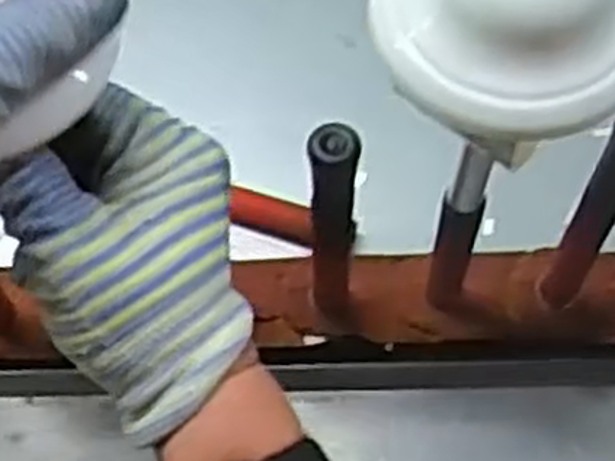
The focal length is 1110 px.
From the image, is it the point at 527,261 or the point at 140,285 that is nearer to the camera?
the point at 140,285

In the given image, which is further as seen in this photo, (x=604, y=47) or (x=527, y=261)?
(x=527, y=261)

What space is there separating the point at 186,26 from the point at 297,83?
0.335 ft

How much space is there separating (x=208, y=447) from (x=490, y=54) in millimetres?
146

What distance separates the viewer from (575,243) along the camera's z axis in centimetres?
48.7

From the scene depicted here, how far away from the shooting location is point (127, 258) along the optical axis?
32.9 cm

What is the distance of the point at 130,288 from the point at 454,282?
0.21 metres

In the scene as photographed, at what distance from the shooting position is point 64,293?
32.7 cm

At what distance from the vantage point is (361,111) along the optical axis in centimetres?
80.3

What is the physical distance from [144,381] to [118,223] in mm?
52

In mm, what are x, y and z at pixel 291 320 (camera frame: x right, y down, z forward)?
(-8, 42, 521)

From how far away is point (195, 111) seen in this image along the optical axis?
0.85 meters

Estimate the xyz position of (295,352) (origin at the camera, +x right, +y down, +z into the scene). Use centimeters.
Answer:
(-0.6, 5.6, 51.4)

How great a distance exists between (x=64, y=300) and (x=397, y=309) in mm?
230

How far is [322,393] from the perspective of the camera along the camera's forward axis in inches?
20.49

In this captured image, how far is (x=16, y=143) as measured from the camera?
1.021ft

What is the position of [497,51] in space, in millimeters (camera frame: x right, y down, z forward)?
(53, -50, 319)

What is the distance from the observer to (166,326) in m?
0.34

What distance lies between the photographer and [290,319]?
52.2 cm

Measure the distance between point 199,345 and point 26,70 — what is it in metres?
0.10

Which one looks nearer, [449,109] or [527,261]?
[449,109]
